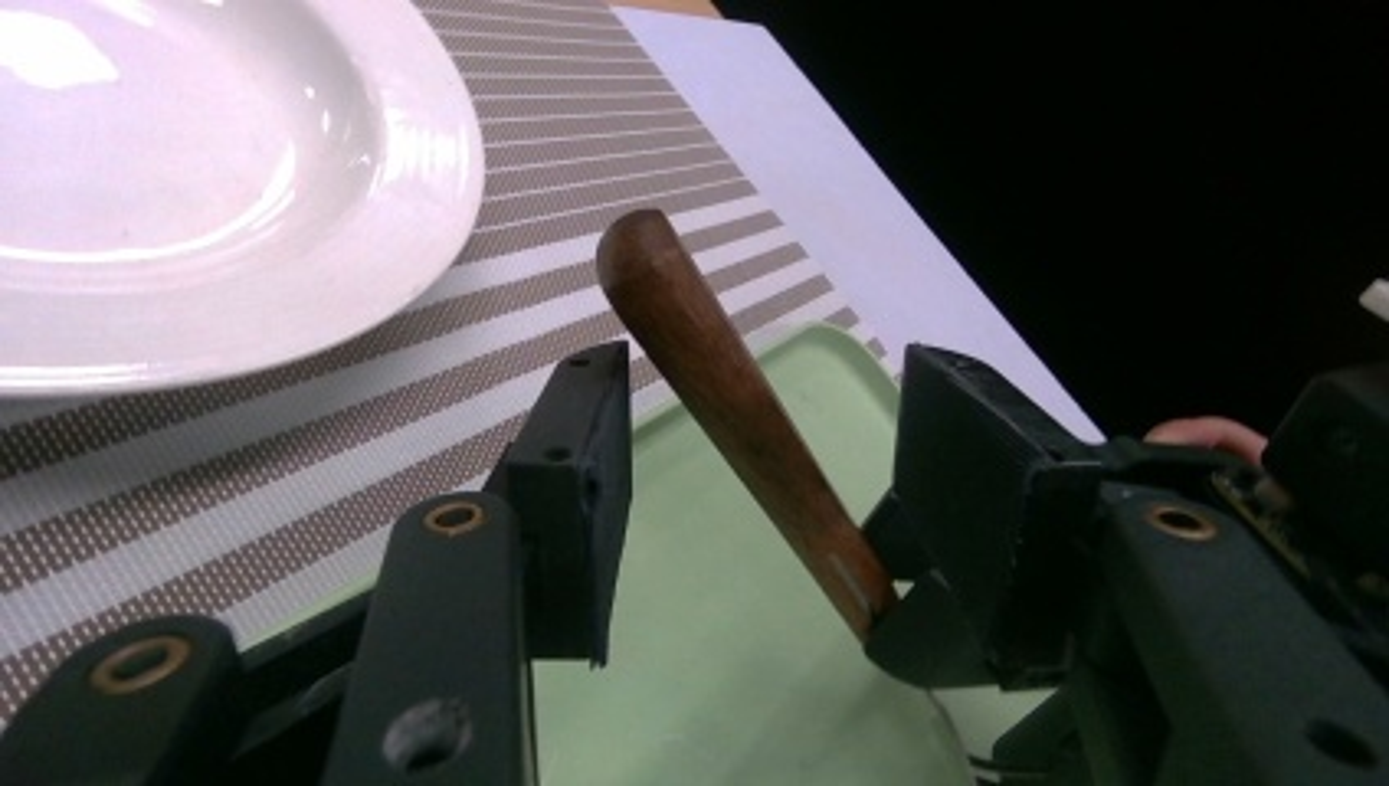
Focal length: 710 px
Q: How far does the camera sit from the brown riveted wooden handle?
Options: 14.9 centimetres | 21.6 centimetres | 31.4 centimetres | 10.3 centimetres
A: 10.3 centimetres
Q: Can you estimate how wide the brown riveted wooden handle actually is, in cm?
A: 1.1 centimetres.
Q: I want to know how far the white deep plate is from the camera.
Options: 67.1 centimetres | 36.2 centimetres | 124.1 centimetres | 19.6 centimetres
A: 19.6 centimetres
